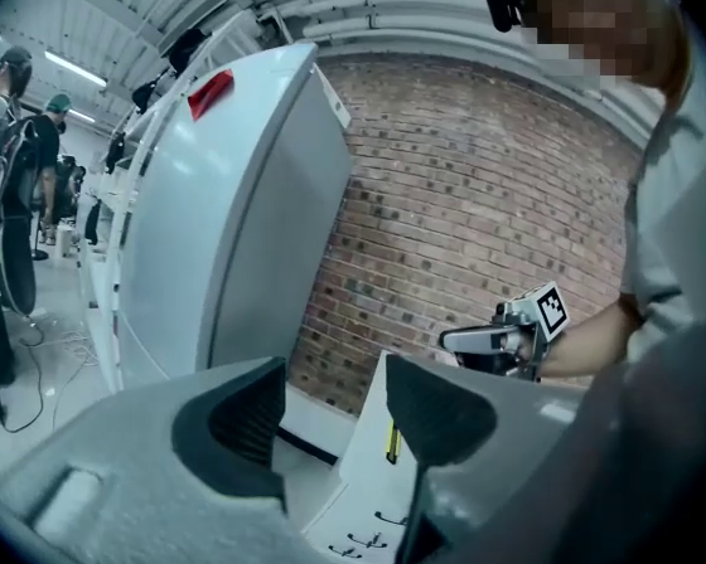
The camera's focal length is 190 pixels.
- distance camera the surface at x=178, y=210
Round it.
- 12 in
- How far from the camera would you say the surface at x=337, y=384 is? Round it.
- 34 in
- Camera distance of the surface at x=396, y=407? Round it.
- 3 in
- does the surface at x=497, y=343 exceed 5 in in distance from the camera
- yes
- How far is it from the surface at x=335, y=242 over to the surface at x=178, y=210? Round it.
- 25 in
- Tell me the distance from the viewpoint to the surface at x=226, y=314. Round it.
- 14 in
